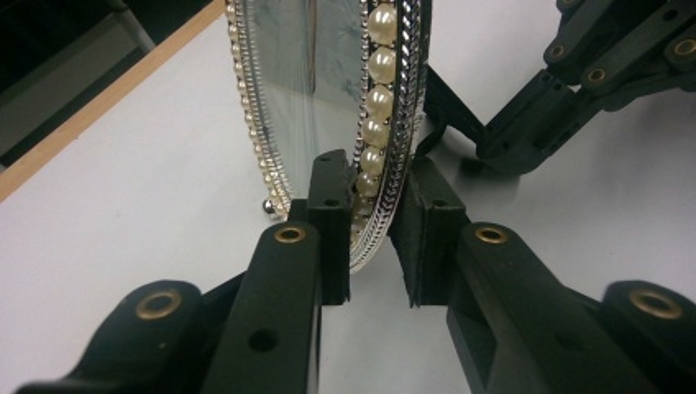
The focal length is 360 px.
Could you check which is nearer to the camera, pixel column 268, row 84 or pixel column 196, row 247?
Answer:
pixel column 268, row 84
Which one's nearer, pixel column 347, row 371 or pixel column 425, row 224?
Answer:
pixel column 425, row 224
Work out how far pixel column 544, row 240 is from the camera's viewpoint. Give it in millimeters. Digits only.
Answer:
155
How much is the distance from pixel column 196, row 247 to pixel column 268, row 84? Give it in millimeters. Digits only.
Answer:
105
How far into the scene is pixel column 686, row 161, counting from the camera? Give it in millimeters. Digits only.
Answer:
160
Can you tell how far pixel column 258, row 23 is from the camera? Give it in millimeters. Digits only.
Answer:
139
